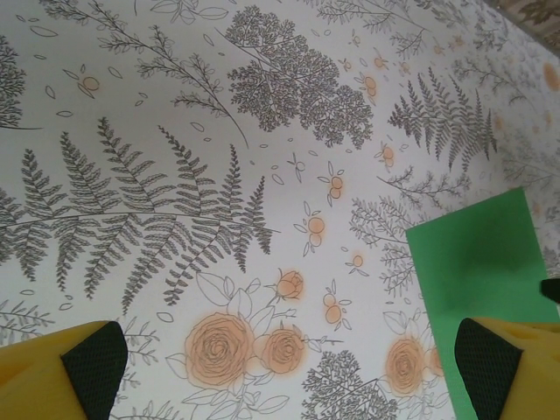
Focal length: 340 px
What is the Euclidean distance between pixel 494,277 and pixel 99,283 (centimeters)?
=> About 32.4 cm
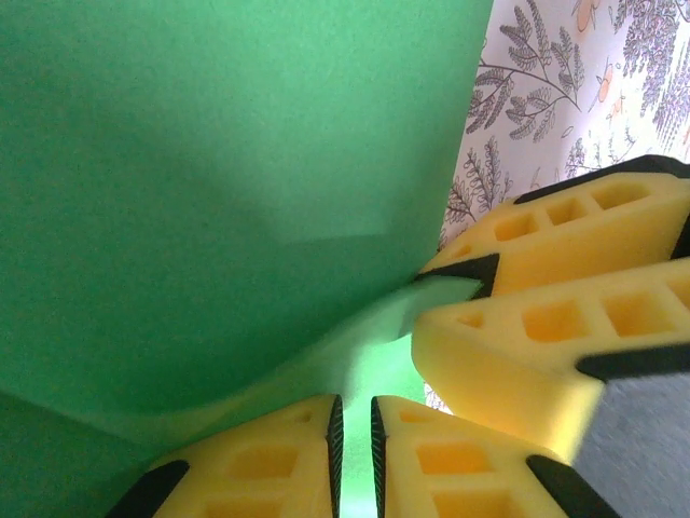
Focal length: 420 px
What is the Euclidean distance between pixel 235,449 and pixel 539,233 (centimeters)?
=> About 8.0 cm
